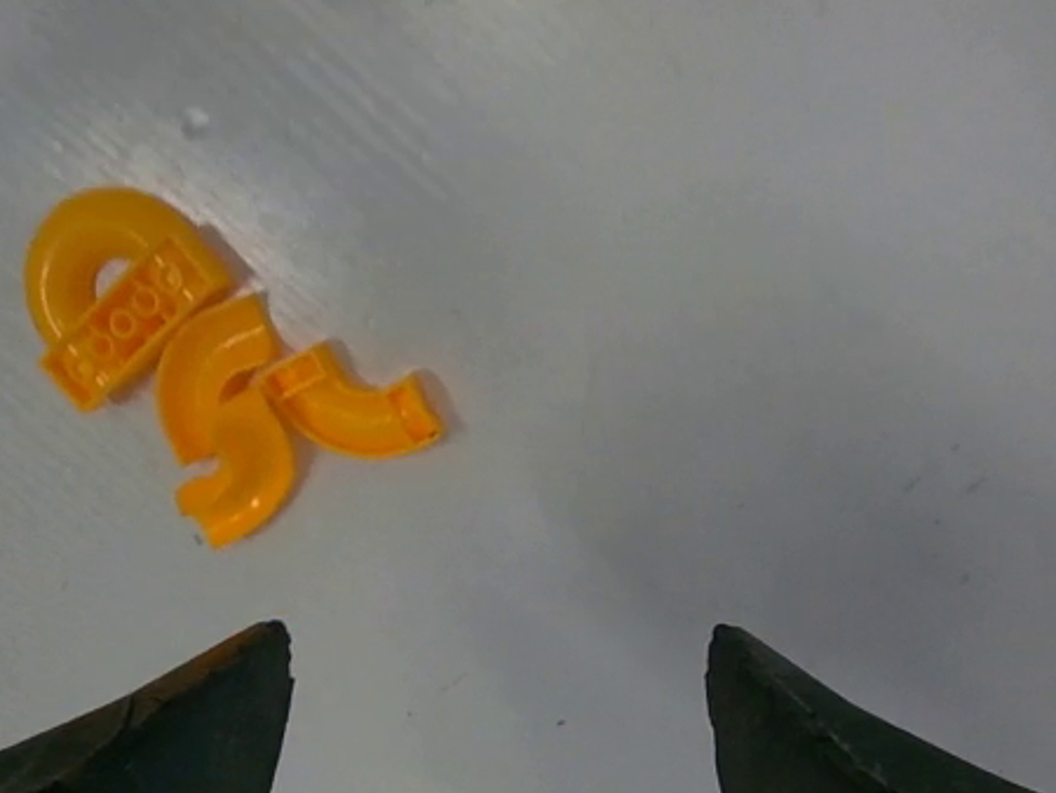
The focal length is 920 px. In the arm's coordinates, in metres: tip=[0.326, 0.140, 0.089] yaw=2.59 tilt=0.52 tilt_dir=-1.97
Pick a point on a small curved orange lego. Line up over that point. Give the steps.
Small curved orange lego: at (224, 341)
Spot straight below the gripper: (539, 490)
Offset right in the image ≈ -0.073 m
Offset up in the image ≈ 0.036 m
Image right, in the arm's axes = (cos(yaw), sin(yaw)) = (cos(2.59), sin(2.59)) = (-0.852, 0.524)
Image up, in the arm's axes = (-sin(yaw), cos(yaw)) = (-0.524, -0.852)
Move = offset right * image right + offset up * image up = -0.073 * (-0.852, 0.524) + 0.036 * (-0.524, -0.852) = (0.043, -0.069) m
New position = tip + move = (0.326, 0.140) + (0.043, -0.069) = (0.369, 0.071) m
Distance to move = sqrt(0.043^2 + (-0.069)^2) = 0.081 m
Lined up to begin with (within 0.02 m)? 0.081 >= 0.02, so no
